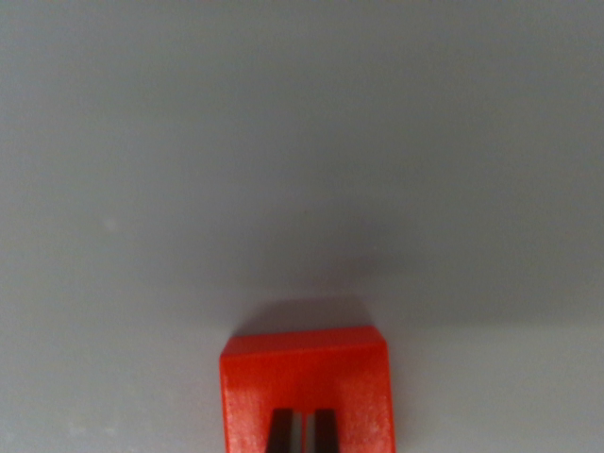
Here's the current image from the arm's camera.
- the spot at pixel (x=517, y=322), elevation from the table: 0 millimetres.
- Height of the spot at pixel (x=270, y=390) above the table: 22 millimetres.
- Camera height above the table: 168 millimetres.
